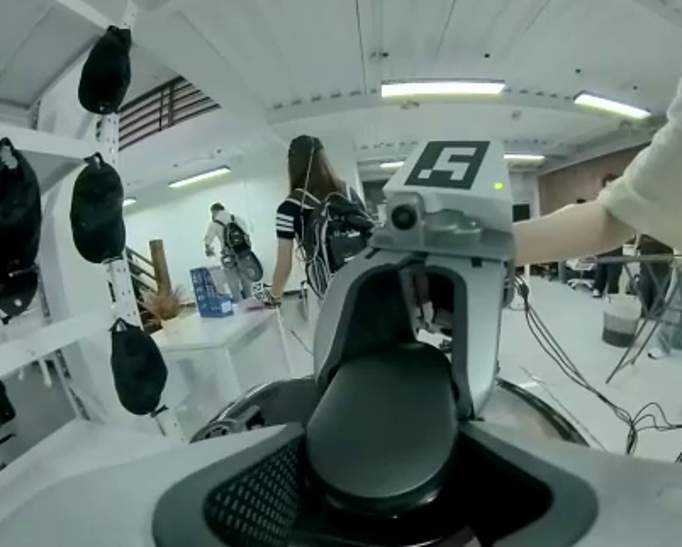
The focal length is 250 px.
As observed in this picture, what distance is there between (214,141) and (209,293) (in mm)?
3293

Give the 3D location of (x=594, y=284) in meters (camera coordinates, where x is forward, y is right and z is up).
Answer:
(2.870, 3.947, -0.083)

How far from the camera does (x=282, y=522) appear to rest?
7.6cm

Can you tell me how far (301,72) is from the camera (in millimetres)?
2387

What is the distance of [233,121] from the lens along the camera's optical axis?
10.878ft

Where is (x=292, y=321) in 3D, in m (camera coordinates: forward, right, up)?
(3.598, -0.693, -0.676)

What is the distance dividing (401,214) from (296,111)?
141.10 inches

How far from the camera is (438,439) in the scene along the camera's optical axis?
82mm

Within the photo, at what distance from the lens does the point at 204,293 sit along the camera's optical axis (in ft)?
5.108

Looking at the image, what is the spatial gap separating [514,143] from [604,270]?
121.63 inches

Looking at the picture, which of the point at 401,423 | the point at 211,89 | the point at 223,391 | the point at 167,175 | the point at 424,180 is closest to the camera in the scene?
the point at 401,423

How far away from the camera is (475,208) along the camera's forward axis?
0.150 meters

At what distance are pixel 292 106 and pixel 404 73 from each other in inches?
56.20

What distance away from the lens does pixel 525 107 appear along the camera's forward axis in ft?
8.934

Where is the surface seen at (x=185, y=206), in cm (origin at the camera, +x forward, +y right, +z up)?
(448.5, -288.5, 126.3)

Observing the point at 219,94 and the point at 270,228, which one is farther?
the point at 270,228

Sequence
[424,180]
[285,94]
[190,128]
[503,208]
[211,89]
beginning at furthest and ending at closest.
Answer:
1. [190,128]
2. [285,94]
3. [211,89]
4. [424,180]
5. [503,208]

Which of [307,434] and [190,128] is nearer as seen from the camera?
[307,434]

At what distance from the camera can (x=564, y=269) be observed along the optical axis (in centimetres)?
376.3

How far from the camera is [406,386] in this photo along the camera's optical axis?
0.333ft

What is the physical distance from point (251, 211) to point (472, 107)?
3.887 meters

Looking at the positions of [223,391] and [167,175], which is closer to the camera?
[223,391]

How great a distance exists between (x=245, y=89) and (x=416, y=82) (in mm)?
1770
